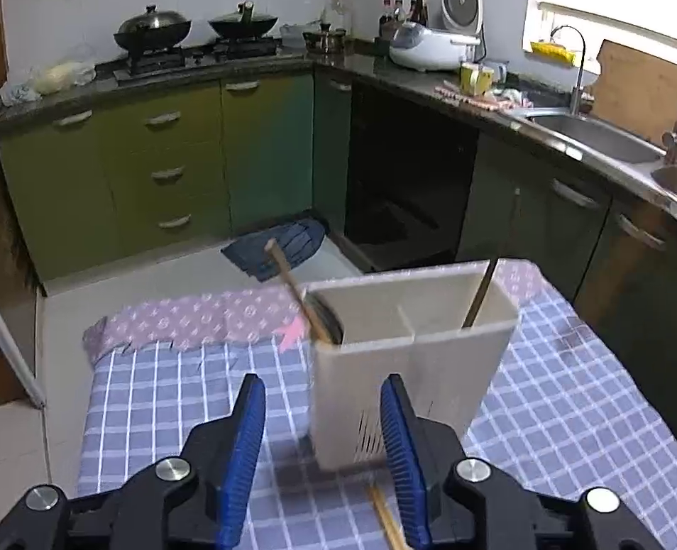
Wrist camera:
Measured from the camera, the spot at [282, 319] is 0.505 meters away.
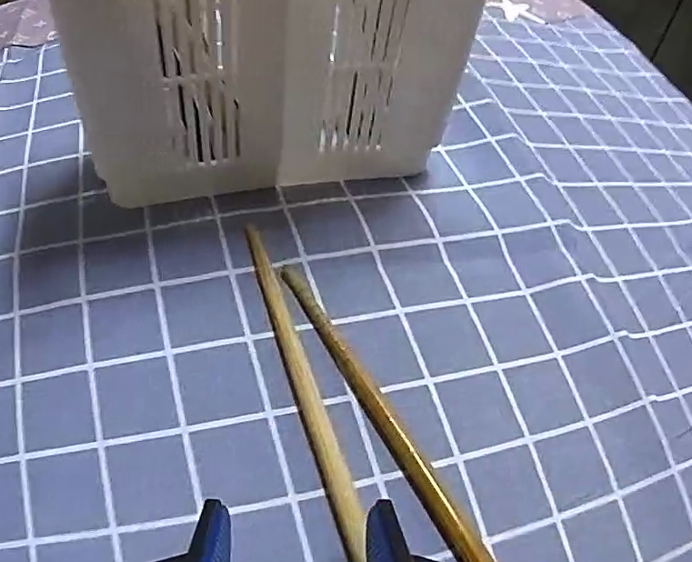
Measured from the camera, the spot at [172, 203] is 0.213 meters away.
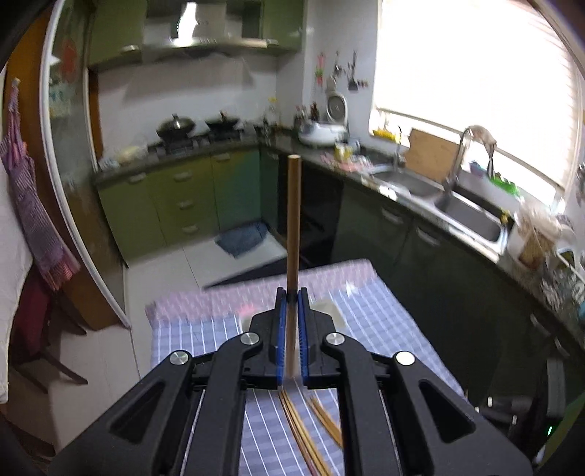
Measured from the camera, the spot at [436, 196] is 0.923 meters away.
